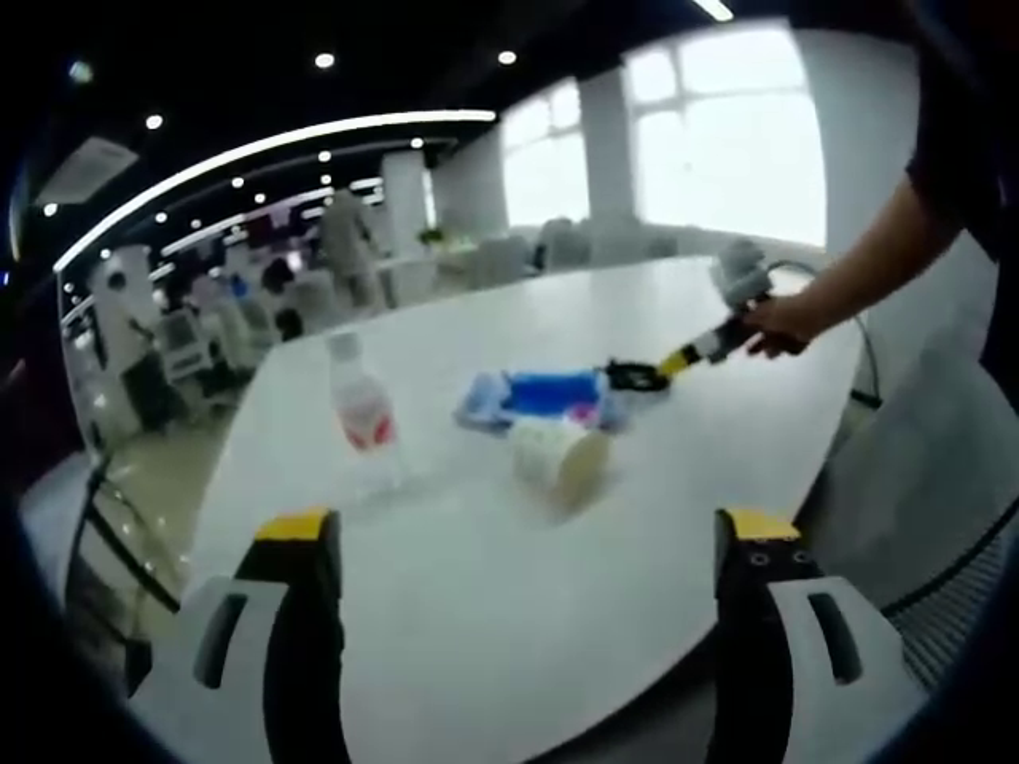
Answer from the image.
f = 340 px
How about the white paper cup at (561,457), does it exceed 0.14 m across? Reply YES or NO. NO
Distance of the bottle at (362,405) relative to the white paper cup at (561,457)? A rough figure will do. I get 0.19 m.
